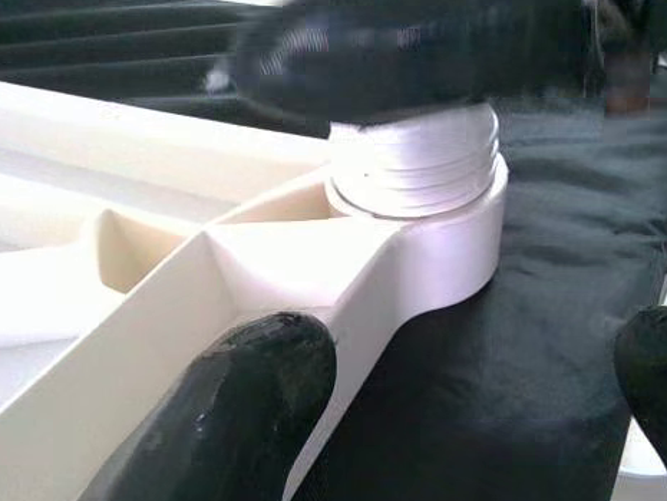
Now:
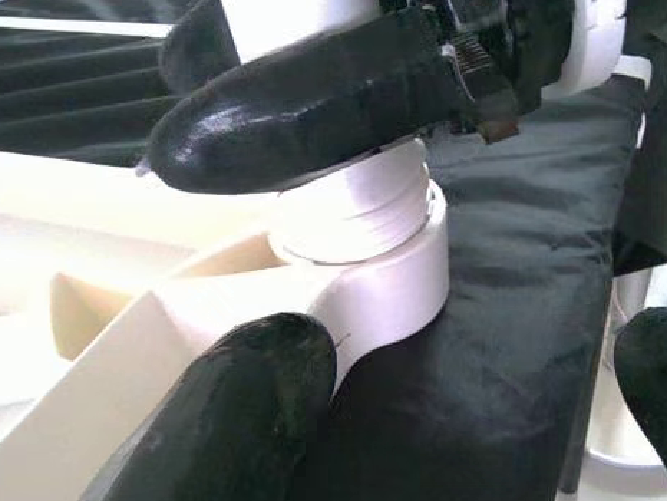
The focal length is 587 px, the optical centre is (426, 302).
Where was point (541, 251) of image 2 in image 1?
[602, 235]
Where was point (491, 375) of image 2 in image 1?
[552, 350]
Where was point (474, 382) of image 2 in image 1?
[534, 356]
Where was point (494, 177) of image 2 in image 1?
[553, 159]
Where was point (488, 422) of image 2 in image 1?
[550, 396]
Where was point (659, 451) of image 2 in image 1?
on the gripper
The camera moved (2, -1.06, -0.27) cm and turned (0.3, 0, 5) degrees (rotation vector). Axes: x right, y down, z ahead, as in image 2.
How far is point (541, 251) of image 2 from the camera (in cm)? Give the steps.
In image 1: (602, 235)
Lens distortion: small
Corrected for the turn = (602, 235) rotated by (-0.3, 0, -5) degrees = (596, 223)
Shift in x = 596 - 541 = 55 px
Pixels from centre = 596 - 426 = 170 px
Depth = (focal length * move right - pixels from centre * move ahead) / shift = (587 * 2 - 170 * (-0.27)) / 55 = (1174 - (-45.9)) / 55 = 1219.9 / 55 = 22.2 cm
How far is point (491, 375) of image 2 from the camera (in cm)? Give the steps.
In image 1: (552, 350)
Lens distortion: small
Corrected for the turn = (552, 350) rotated by (-0.3, 0, -5) degrees = (556, 342)
Shift in x = 556 - 491 = 65 px
Pixels from centre = 556 - 426 = 130 px
Depth = (focal length * move right - pixels from centre * move ahead) / shift = (587 * 2 - 130 * (-0.27)) / 65 = (1174 - (-35.1)) / 65 = 1209.1 / 65 = 18.6 cm
